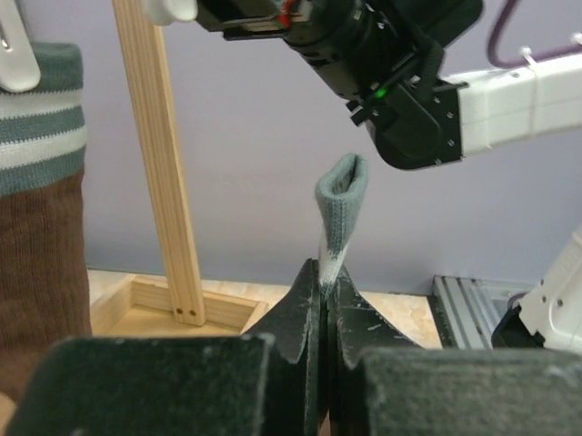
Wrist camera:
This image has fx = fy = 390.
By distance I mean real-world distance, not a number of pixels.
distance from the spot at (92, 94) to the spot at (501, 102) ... 649 mm
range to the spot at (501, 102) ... 276 mm
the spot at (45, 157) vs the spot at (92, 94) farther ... the spot at (92, 94)
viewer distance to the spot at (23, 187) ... 161 mm
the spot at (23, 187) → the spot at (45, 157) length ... 15 mm
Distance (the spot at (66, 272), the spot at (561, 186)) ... 735 mm
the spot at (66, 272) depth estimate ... 190 mm
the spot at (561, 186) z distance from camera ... 642 mm
